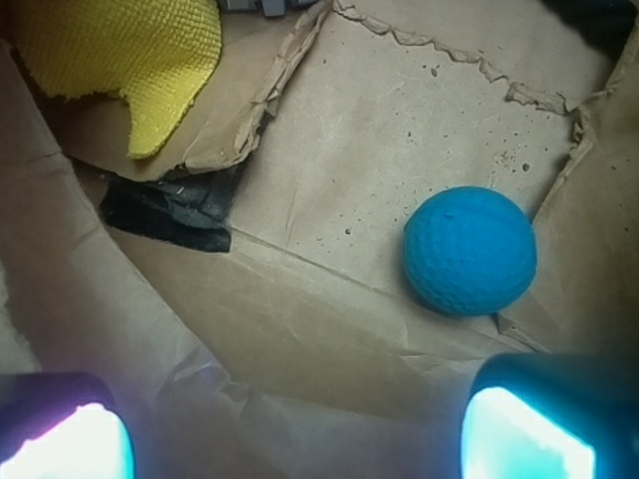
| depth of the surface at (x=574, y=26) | 17 cm |
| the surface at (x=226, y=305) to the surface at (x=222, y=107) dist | 7 cm |
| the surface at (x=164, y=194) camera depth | 16 cm |
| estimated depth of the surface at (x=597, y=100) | 16 cm |
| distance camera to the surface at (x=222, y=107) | 16 cm |
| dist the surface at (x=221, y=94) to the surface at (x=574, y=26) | 13 cm |
